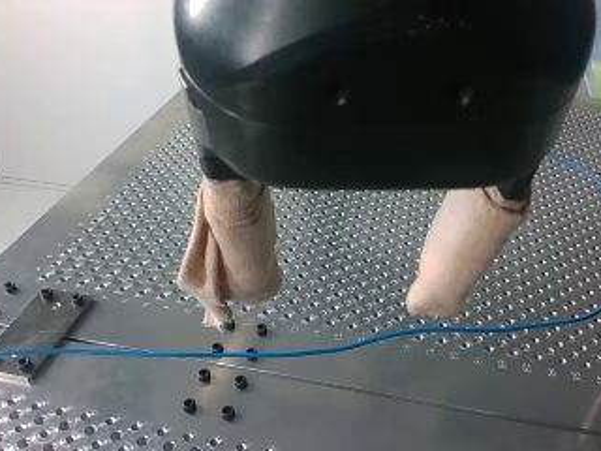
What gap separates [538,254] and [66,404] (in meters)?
0.474

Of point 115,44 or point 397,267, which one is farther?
point 115,44

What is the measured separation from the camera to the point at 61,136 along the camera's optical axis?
183.3 cm

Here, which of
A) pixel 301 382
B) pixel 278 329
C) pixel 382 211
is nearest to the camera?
pixel 301 382

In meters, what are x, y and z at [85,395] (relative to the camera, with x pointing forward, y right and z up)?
(0.442, -0.165, -0.131)

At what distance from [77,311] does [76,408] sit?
0.107m

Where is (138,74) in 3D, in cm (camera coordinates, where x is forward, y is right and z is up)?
(165.3, -45.9, 42.8)

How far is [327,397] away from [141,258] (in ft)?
0.830

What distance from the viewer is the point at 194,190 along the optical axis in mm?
699

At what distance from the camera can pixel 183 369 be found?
464 millimetres

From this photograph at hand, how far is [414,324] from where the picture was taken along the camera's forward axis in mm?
511

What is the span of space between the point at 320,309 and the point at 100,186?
1.095 feet

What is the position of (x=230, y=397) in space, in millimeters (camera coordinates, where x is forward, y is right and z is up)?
(442, -55, -133)

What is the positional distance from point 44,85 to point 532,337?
1653 millimetres

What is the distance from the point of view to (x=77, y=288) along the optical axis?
54.5cm

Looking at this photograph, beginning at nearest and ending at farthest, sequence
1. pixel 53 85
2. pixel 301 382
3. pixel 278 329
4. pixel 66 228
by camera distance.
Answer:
pixel 301 382, pixel 278 329, pixel 66 228, pixel 53 85

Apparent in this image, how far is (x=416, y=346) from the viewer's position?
19.25 inches

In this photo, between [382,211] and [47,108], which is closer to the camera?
[382,211]

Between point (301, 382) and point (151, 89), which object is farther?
point (151, 89)

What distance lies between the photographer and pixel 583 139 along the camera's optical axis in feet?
2.753

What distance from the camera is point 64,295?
1.733 ft

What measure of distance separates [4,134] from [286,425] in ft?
5.859

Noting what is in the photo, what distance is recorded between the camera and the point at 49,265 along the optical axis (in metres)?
0.573
